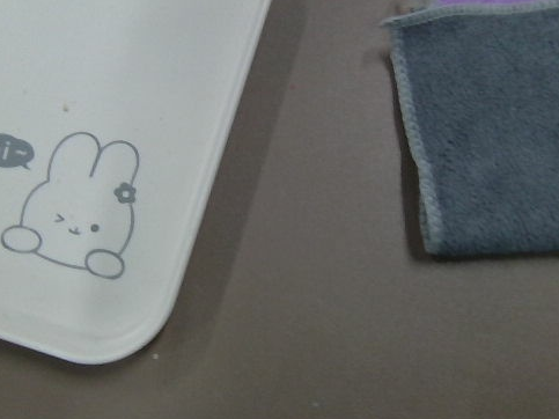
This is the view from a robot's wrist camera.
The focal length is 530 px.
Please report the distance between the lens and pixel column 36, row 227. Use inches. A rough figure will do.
About 10 inches.
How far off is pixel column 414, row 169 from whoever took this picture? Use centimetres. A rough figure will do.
About 25 centimetres.
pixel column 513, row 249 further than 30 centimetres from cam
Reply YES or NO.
NO.
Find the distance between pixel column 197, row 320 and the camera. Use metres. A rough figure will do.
About 0.23 metres.
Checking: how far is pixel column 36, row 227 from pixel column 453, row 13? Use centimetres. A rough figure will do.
About 22 centimetres.
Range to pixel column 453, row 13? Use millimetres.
About 251 millimetres.
